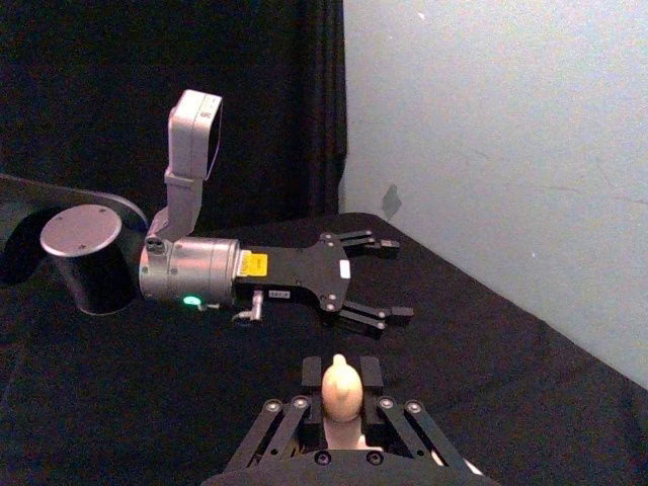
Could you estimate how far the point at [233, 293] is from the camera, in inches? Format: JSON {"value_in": 13.0}
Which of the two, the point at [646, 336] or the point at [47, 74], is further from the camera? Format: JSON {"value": "point at [47, 74]"}
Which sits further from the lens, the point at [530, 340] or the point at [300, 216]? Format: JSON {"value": "point at [300, 216]"}
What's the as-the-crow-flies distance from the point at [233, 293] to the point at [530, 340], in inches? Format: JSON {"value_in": 13.7}
